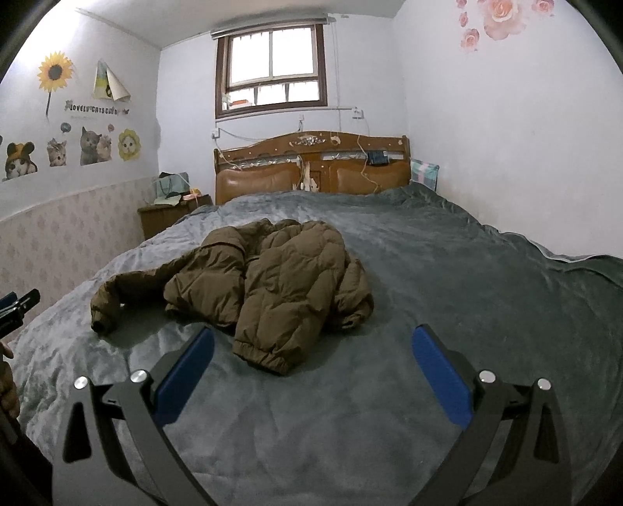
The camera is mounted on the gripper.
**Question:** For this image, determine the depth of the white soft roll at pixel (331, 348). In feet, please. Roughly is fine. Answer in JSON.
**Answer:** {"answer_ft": null}

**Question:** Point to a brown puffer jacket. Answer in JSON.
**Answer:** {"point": [272, 280]}

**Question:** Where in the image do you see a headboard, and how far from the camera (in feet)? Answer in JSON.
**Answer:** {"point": [311, 163], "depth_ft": 7}

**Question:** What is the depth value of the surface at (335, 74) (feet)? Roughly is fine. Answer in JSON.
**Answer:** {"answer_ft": 6}

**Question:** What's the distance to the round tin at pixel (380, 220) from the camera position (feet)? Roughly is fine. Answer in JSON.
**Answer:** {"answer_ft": null}

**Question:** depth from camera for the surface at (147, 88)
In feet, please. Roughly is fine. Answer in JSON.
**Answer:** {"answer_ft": 5}

